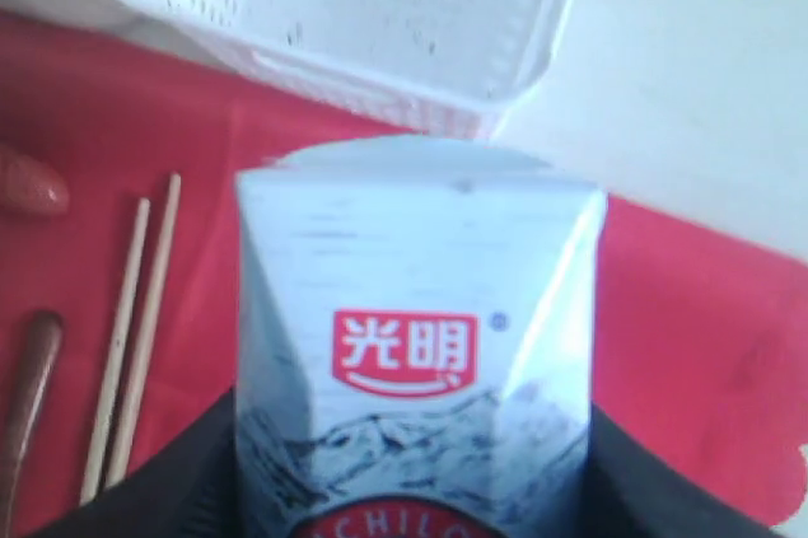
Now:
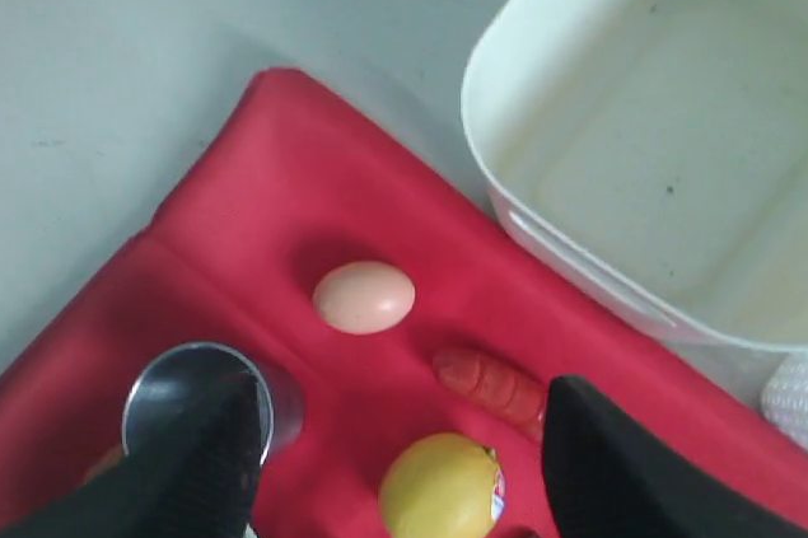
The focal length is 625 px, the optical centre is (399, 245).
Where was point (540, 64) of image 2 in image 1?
out of view
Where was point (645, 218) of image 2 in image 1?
out of view
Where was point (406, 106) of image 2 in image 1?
out of view
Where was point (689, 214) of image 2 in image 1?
out of view
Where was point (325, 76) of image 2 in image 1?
out of view
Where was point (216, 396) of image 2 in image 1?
on the gripper
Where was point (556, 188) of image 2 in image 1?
out of view
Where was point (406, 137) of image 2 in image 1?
out of view
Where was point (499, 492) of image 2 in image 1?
out of view
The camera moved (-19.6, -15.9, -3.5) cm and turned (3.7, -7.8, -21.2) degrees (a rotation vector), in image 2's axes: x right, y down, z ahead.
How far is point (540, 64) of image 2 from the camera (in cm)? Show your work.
In image 1: out of view, so can't triangulate
Estimated depth ≈ 32.3 cm
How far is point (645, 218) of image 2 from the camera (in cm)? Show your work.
In image 1: out of view, so can't triangulate
Estimated depth ≈ 36.2 cm
